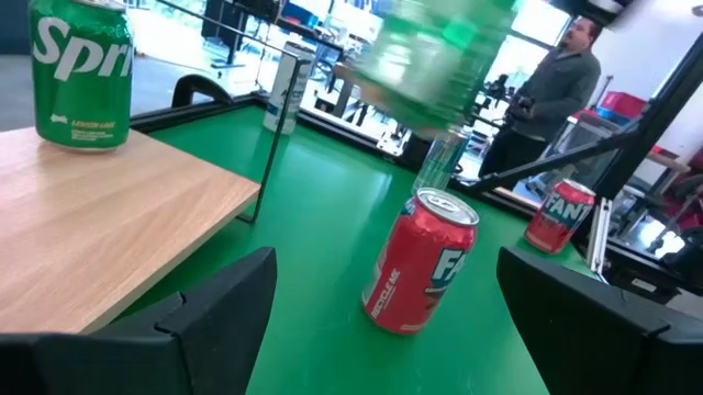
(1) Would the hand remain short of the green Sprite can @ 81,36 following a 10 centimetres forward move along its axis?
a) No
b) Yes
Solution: b) Yes
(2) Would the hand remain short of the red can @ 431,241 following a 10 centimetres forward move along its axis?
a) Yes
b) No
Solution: a) Yes
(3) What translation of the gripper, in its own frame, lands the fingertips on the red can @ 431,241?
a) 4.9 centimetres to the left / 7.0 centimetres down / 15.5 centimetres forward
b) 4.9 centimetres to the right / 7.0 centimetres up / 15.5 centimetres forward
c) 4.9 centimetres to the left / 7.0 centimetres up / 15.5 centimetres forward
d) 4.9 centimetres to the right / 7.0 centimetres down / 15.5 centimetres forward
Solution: d) 4.9 centimetres to the right / 7.0 centimetres down / 15.5 centimetres forward
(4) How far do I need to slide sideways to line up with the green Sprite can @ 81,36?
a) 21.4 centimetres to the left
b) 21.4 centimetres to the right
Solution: a) 21.4 centimetres to the left
